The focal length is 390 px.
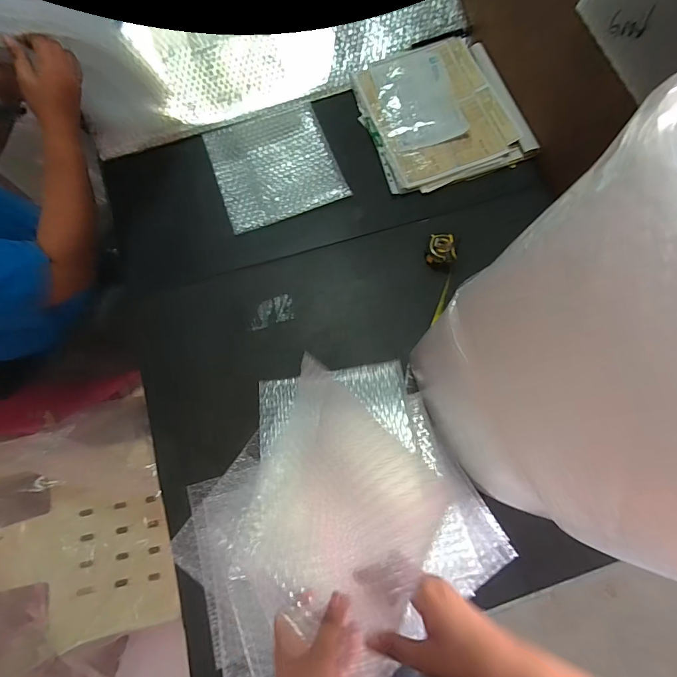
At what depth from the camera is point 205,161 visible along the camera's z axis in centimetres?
76.8

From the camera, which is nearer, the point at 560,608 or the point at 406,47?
the point at 406,47

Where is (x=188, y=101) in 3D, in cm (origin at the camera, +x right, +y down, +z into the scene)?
(-30.6, -48.3, 78.5)

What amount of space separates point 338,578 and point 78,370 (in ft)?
2.602

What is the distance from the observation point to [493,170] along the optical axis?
0.742 metres

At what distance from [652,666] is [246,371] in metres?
1.565

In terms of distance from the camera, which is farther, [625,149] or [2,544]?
[2,544]

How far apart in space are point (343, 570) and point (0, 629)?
0.817m

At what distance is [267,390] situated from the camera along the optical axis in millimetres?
621

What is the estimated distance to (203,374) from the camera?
0.652 m

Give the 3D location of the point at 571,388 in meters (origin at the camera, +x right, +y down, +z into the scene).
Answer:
(0.167, 0.035, 0.276)

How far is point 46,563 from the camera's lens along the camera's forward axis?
0.813m

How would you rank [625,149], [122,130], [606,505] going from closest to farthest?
[625,149]
[606,505]
[122,130]

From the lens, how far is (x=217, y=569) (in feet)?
1.784

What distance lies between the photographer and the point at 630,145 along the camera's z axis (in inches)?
7.60

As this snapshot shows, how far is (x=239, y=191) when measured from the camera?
73.9cm

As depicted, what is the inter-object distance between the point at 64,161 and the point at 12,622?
87.9cm

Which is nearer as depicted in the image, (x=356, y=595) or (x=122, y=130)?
(x=356, y=595)

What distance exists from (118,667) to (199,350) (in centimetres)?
94.5

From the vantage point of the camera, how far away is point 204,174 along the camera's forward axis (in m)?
0.766

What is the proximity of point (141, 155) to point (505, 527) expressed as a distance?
36.95 inches

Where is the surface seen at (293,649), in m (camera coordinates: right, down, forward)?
(-0.041, 0.283, 0.351)

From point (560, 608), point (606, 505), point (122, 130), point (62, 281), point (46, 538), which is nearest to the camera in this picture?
point (606, 505)
